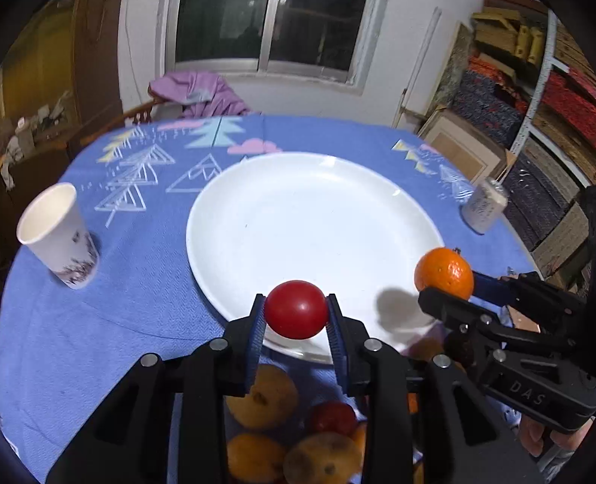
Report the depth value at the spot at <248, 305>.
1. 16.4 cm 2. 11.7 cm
1. 16.4 cm
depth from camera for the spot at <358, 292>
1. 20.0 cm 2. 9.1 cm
1. 20.0 cm
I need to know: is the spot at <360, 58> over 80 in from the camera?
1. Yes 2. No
2. No
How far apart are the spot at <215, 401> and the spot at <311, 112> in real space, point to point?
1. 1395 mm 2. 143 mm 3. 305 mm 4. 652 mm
1. 1395 mm
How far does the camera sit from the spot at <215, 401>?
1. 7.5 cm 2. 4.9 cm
2. 4.9 cm
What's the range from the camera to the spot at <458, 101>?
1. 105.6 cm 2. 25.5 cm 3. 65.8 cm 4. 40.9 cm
1. 105.6 cm
